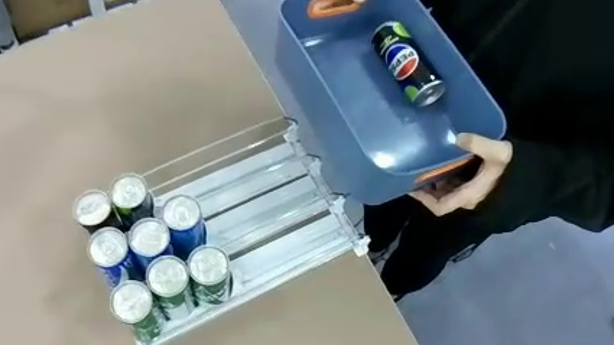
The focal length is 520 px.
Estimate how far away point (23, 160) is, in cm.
76.5
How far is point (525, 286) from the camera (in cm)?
187.7
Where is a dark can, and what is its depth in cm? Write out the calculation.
Location: (211, 269)
Opposite edges: (191, 277), (229, 272)
Size in the image = √((229 − 191)² + (277 − 272)²) = 38 px
Physical size ≈ 4.8 cm
Depth = focal length × physical size / size in the image = 520 × 4.8 / 38 = 65.7 cm
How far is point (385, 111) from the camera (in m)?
0.664
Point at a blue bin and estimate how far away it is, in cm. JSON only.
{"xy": [387, 146], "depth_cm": 64.9}
